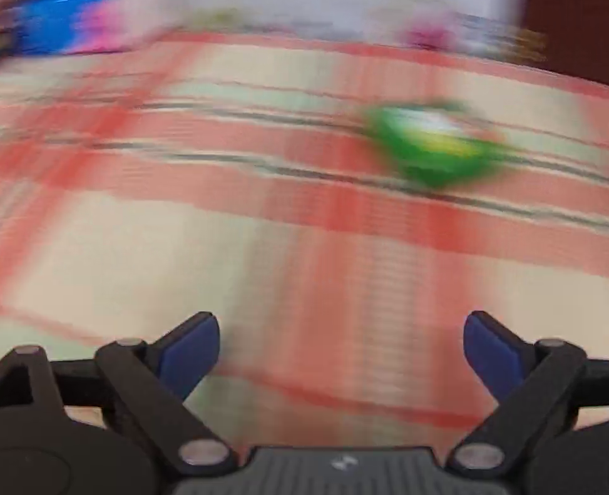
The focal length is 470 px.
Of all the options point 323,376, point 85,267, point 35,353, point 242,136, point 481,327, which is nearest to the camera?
point 35,353

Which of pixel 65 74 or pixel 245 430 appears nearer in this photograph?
pixel 245 430

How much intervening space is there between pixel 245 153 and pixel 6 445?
8.15 inches

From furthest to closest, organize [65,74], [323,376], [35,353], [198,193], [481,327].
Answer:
[65,74]
[198,193]
[323,376]
[481,327]
[35,353]

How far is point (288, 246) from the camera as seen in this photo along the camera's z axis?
0.198 metres

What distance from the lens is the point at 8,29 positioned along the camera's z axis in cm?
32.4

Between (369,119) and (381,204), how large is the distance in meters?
0.082

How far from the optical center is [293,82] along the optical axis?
31.0cm

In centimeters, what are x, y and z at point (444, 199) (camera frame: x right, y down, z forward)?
(7.0, -2.4, 22.7)

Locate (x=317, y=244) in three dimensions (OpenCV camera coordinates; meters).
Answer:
(0.005, -0.001, 0.201)

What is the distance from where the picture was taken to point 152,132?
25.8cm

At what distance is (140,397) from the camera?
7.7 cm

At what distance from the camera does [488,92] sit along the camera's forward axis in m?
0.318

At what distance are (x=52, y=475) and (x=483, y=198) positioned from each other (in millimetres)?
226

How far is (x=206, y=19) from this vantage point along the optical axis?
0.413 meters

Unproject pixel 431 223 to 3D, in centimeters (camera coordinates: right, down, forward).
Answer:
(5.9, -1.1, 21.4)

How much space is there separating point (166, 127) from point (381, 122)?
126 mm

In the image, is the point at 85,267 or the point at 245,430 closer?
the point at 245,430

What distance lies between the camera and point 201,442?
0.066 metres

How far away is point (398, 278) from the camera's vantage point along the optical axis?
0.188m

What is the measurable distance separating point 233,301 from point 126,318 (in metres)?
0.042

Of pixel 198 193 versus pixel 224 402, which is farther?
pixel 198 193

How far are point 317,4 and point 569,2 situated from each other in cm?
23.8
